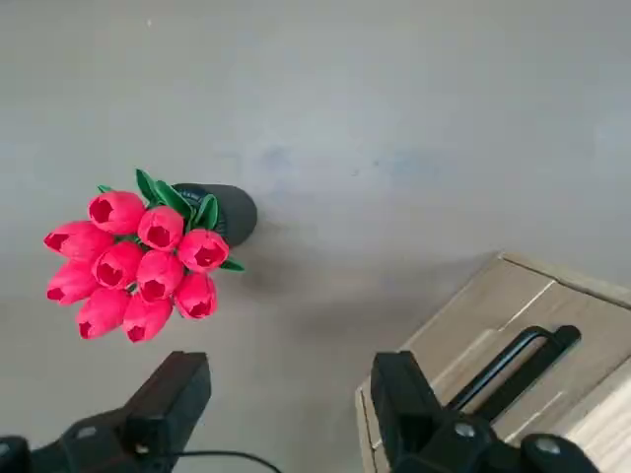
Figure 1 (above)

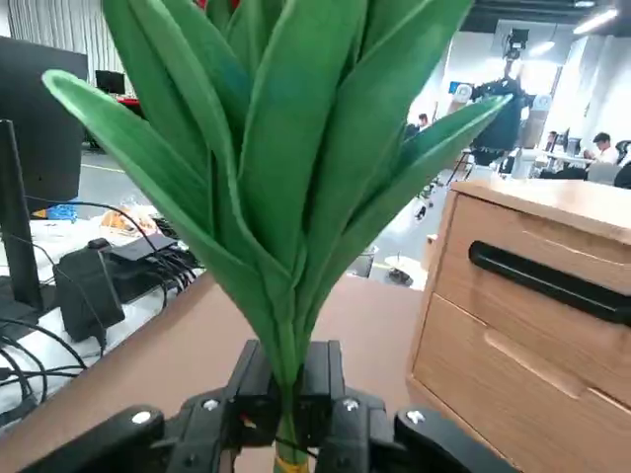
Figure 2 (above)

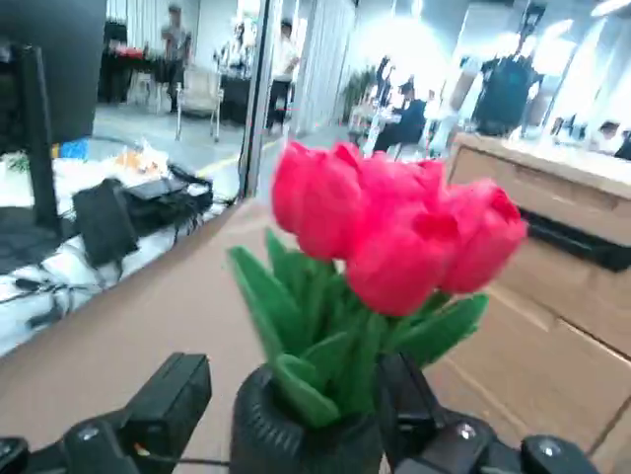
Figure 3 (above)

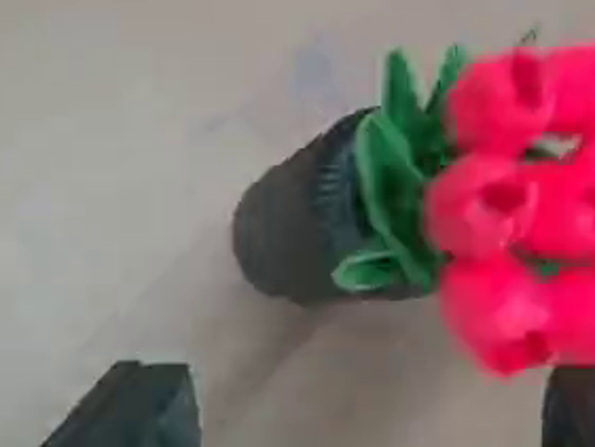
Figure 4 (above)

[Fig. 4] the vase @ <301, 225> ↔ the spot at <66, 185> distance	7.7 in
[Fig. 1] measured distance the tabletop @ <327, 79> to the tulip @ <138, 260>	16.3 in
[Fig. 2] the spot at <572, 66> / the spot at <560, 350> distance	262.6 in
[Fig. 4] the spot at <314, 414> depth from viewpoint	22.2 in
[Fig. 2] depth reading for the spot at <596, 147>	219.4 in
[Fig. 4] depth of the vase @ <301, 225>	16.2 in
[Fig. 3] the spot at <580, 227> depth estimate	16.6 in
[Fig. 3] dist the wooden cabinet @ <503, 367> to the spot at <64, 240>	30.7 in
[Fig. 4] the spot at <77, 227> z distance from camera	21.3 in
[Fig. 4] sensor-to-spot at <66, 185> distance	21.3 in
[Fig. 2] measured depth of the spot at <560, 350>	16.1 in
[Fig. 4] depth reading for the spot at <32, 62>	21.4 in
